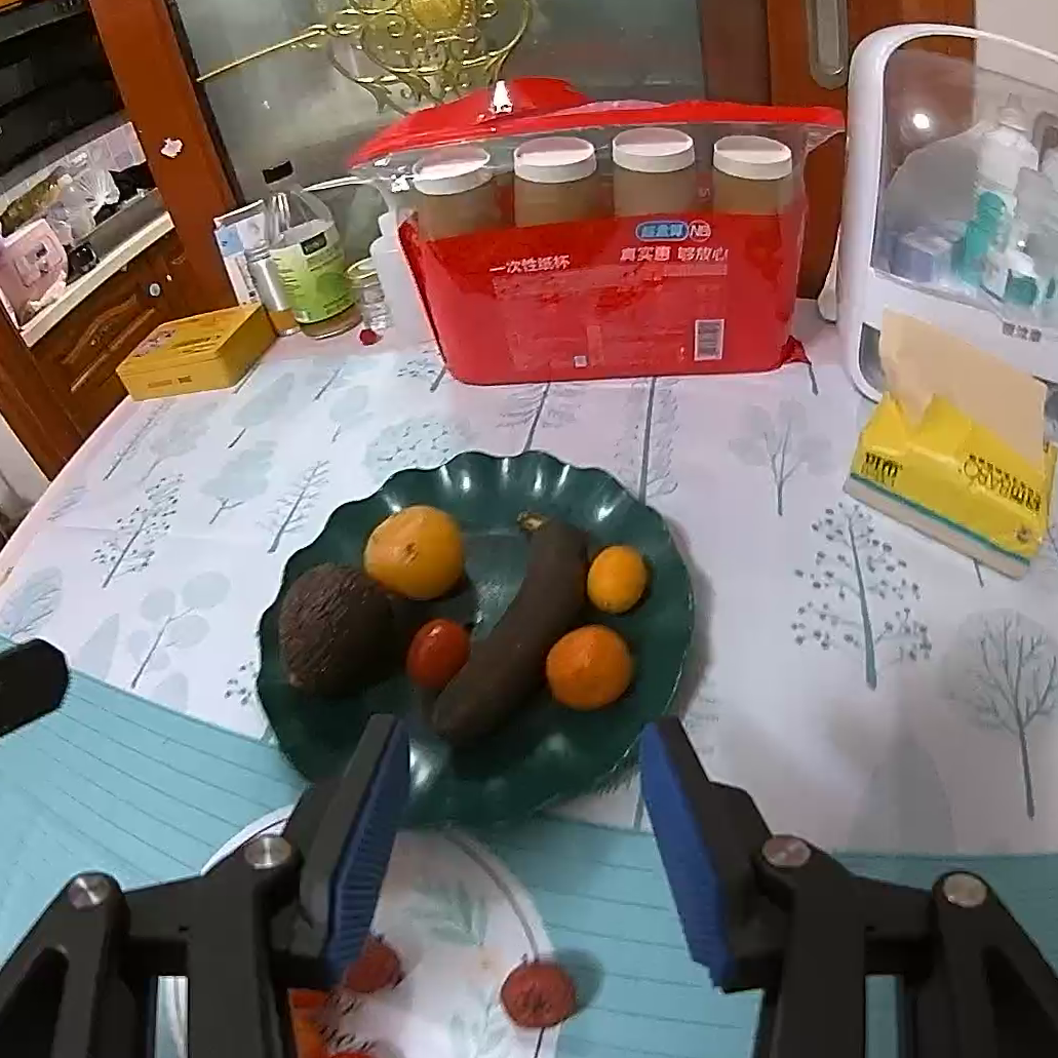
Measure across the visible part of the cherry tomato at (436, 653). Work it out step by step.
Physical size ≈ 3.7 cm
Edge pixels: (420, 687), (453, 621)
Apparent size = √((453 - 420)² + (687 - 621)²) = 74 px
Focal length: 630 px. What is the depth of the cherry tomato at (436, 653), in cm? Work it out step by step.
Depth = focal length · physical size / apparent size = 630 · 3.7 / 74 = 31.5 cm
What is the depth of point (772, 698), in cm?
29.6
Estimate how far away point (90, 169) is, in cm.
115.4
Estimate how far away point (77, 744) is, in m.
0.340
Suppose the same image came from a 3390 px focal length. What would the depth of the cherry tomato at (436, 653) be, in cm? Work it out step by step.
Depth = focal length · physical size / apparent size = 3390 · 3.7 / 74 = 169.5 cm
